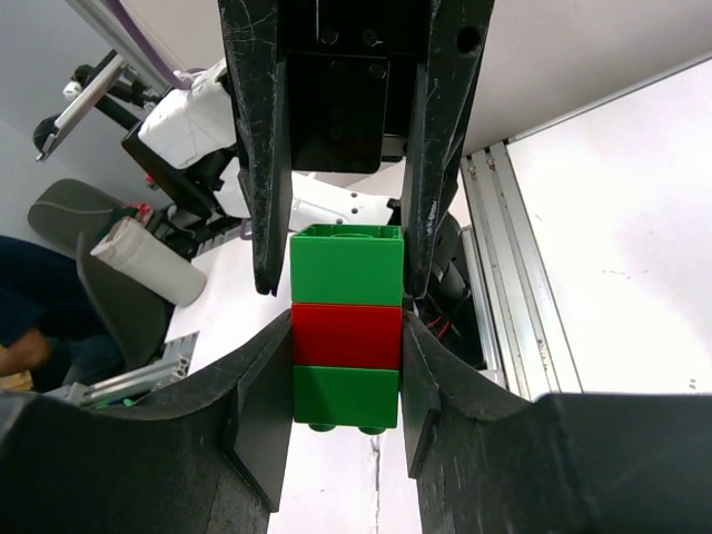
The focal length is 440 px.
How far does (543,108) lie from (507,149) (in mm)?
93

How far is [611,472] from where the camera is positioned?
30 mm

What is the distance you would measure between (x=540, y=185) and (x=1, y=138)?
2.731 m

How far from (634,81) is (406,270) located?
66.0cm

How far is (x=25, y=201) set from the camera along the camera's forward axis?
2262 mm

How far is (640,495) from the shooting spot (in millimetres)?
30

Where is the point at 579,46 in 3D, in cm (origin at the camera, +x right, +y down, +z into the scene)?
(29.1, -29.7, 58.9)

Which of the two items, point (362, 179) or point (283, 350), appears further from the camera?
point (362, 179)

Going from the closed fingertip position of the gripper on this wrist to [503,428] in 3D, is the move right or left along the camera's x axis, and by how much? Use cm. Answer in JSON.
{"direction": "right", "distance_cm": 1.9}

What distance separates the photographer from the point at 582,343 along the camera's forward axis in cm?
42.3

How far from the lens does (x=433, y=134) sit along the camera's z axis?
5.31 inches

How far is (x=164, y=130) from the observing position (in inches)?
15.96

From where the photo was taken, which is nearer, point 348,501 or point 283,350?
point 283,350

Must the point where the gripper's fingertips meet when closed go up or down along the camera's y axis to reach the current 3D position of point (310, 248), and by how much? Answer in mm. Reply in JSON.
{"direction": "up", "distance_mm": 23}

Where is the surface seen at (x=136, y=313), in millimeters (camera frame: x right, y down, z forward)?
(-823, 177, 1555)

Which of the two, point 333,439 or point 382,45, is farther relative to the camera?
point 333,439

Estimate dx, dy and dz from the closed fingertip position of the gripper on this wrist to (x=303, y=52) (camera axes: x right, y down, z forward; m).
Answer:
(-0.016, -0.093, 0.002)

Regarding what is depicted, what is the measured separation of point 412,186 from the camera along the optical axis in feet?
0.460

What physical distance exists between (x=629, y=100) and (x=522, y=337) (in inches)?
14.15

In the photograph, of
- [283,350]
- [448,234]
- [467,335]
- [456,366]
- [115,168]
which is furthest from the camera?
[115,168]

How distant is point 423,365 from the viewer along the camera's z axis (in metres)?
0.095

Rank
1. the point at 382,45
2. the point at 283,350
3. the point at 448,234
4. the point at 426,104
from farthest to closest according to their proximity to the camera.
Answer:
the point at 448,234, the point at 382,45, the point at 426,104, the point at 283,350

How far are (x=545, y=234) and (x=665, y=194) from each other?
0.128m

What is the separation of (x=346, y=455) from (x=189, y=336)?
420 millimetres

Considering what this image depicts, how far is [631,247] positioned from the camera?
452 millimetres

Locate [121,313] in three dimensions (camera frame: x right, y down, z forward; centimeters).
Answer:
(-83.4, 16.8, 148.1)

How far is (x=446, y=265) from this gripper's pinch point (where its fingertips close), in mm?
301
